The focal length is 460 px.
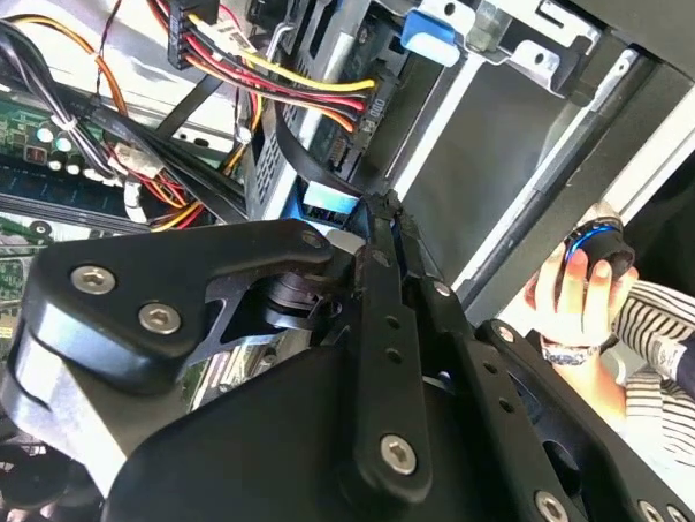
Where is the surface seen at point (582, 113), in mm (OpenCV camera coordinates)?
(77, -48, 147)

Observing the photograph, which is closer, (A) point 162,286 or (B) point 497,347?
(A) point 162,286

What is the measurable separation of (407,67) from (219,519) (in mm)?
129

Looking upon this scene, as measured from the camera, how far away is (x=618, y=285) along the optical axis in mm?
432

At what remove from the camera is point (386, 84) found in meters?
0.132

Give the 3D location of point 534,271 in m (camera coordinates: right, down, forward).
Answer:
(0.075, 0.004, 0.182)

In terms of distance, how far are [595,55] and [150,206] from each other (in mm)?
211

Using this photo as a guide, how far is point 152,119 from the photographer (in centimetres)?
28.0

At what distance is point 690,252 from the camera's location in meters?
0.650

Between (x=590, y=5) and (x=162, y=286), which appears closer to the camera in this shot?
(x=162, y=286)

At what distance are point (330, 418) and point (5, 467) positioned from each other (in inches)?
13.71

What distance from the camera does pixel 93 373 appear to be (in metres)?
0.066

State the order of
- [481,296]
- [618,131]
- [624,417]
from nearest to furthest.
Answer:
[618,131] → [481,296] → [624,417]

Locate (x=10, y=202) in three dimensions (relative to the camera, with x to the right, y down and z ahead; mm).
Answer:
(-188, -33, 253)

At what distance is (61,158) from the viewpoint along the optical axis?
0.259 m

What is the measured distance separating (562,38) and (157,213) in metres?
0.203

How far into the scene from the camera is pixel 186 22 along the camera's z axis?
13.2 centimetres

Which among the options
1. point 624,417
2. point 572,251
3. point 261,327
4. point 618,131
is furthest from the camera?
point 624,417

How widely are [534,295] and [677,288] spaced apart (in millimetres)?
398

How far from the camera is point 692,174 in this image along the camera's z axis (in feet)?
2.032

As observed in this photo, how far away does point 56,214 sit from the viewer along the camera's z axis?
266 millimetres

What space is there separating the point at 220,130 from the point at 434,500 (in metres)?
0.266

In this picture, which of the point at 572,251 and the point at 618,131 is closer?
the point at 618,131
